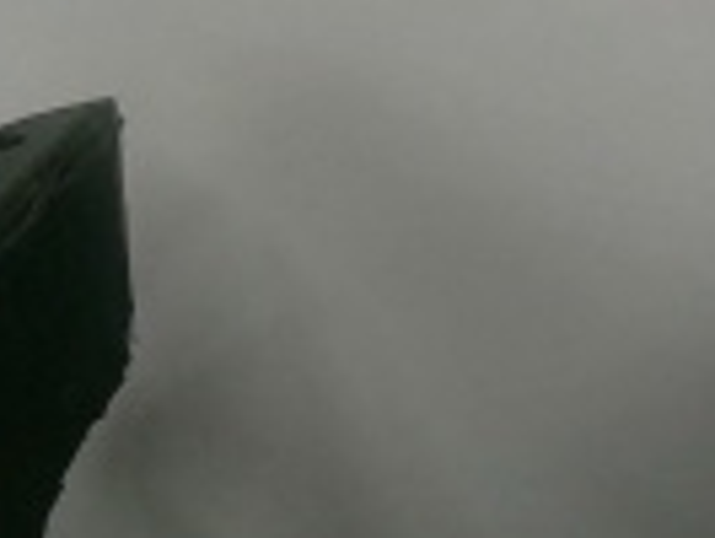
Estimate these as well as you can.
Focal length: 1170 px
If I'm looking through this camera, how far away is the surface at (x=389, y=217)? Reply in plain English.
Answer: The surface at (x=389, y=217) has a depth from the camera of 141 mm.
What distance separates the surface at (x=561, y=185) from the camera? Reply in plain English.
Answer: The distance from the camera to the surface at (x=561, y=185) is 143 mm.
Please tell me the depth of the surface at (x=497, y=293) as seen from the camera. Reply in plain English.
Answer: The surface at (x=497, y=293) sits 138 mm from the camera.
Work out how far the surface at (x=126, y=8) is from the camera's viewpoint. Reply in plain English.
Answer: The camera sees the surface at (x=126, y=8) at a depth of 151 mm.
